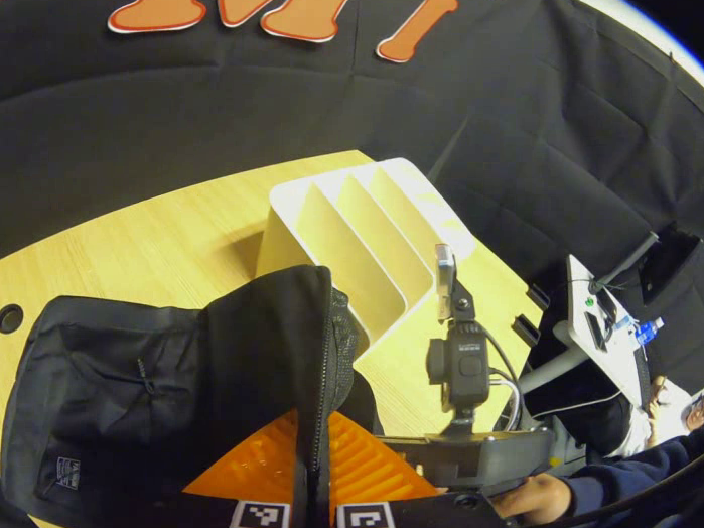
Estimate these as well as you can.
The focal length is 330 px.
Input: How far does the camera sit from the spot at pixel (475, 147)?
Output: Approximately 118.6 cm.
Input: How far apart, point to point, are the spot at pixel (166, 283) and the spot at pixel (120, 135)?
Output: Approximately 28.5 cm.
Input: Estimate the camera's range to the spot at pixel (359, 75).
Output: Approximately 60.1 cm.
